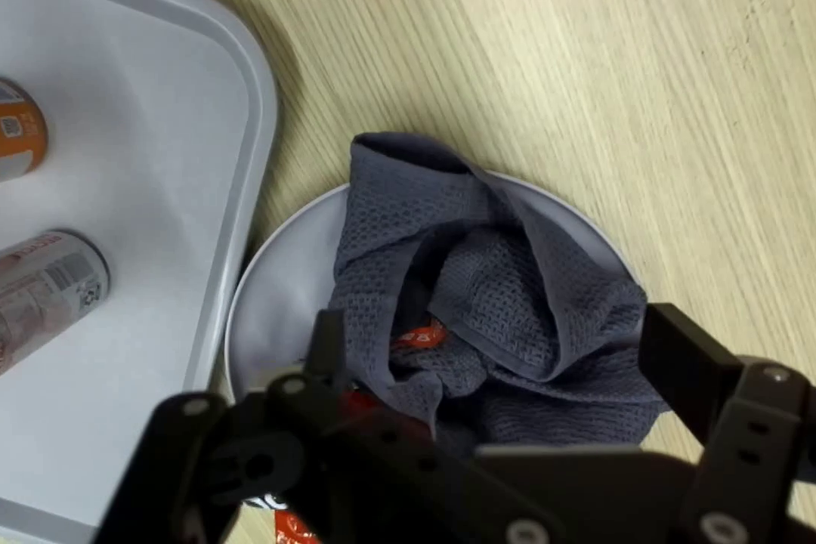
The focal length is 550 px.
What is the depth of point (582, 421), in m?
0.316
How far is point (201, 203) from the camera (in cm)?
33.0
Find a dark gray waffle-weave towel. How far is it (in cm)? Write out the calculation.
Position in the image: (453, 255)
Edges: (346, 219), (639, 440)
Apparent size = √((639 − 346)² + (440 − 219)²) = 367 px
True size ≈ 20.8 cm
Distance from the camera = focal length × true size ÷ apparent size = 550 × 20.8 ÷ 367 = 31.2 cm
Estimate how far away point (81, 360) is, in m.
0.375
